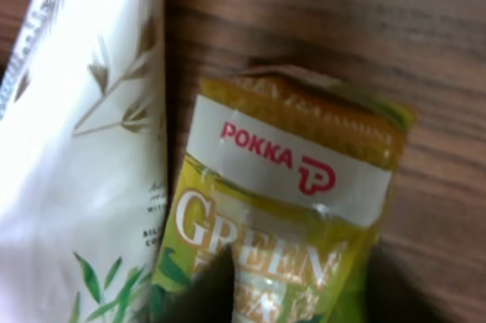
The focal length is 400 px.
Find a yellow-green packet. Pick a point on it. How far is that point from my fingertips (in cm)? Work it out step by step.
Where the fingertips would meet: at (297, 264), depth ~ 9.5 cm
Yellow-green packet: at (295, 144), depth ~ 9.6 cm
Forward = object depth - fingertip depth = 9.6 - 9.5 = 0.1 cm
Right of the fingertips ~ -0.1 cm
Down from the fingertips ~ -2.8 cm
Distance = sqrt(forward**2 + right**2 + down**2) = sqrt(0.1**2 + (-0.1)**2 + (-2.8)**2) = 2.8 cm
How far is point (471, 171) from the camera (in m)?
0.143
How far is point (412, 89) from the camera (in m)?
0.139
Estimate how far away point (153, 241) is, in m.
0.145
